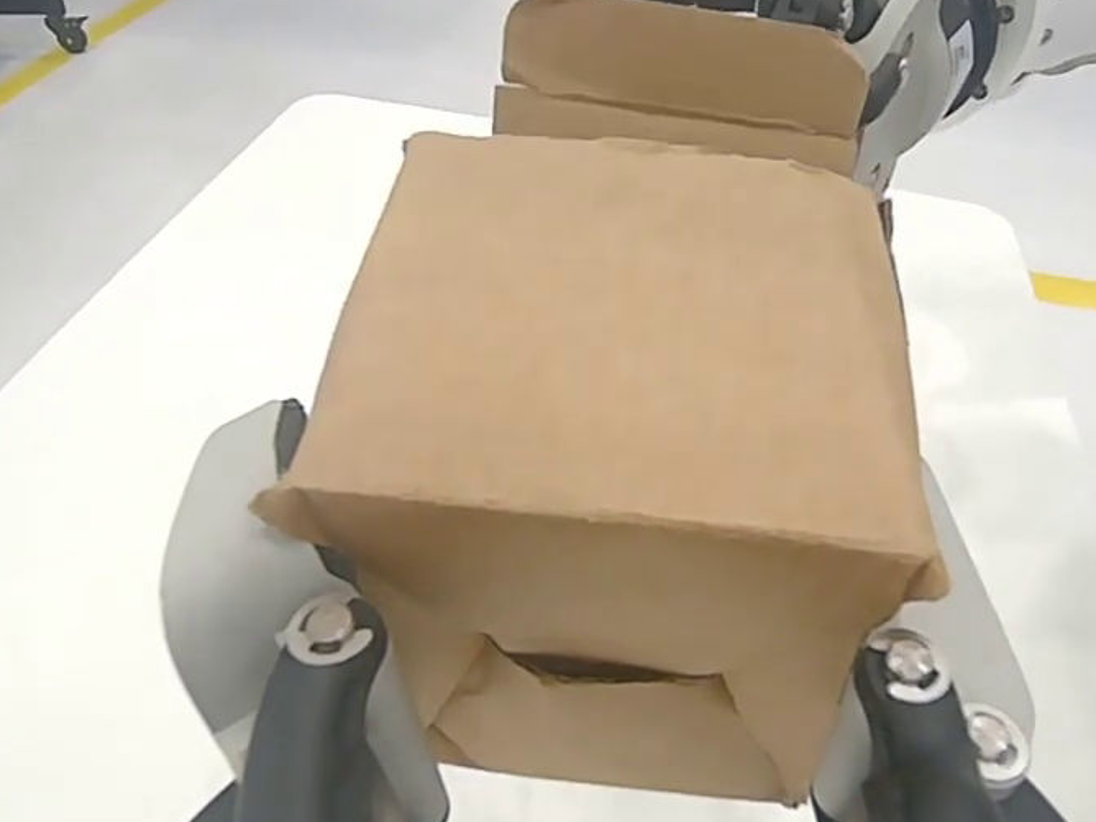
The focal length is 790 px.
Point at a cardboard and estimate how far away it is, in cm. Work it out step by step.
Pixel: (612, 460)
Endpoints: (311, 426), (925, 499)
Size in the image = √((925 - 311)² + (499 - 426)²) = 618 px
Actual size ≈ 7.3 cm
Depth = focal length × actual size / size in the image = 790 × 7.3 / 618 = 9.3 cm
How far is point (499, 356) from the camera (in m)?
0.099
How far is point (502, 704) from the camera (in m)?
0.120
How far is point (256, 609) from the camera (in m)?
0.092
